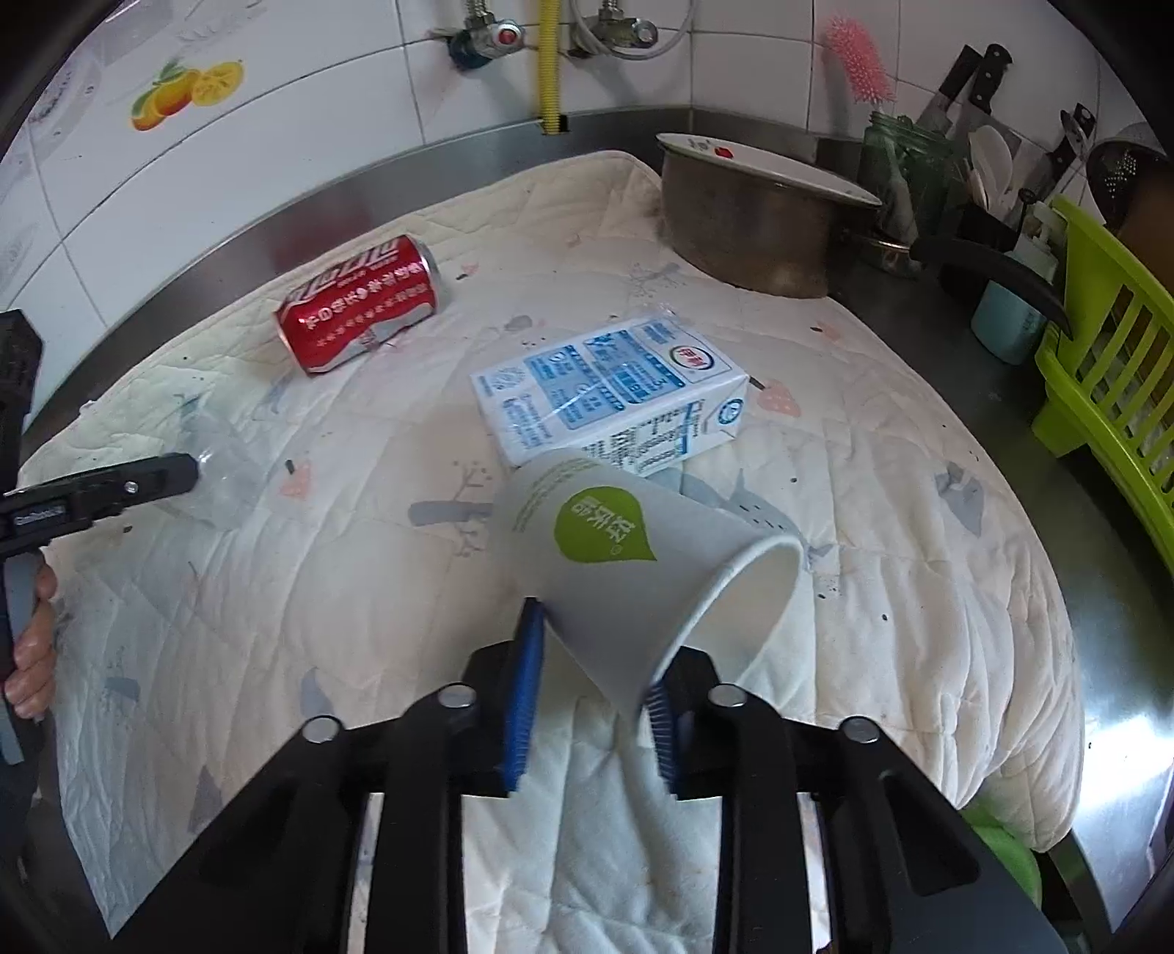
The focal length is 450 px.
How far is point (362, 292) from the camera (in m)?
0.24
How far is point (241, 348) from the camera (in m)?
0.28
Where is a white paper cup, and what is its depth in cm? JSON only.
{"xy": [637, 571], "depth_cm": 9.9}
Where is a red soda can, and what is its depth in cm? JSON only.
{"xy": [348, 310], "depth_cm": 24.2}
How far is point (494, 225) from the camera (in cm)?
34.6
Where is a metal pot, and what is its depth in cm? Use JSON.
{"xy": [752, 216], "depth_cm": 24.8}
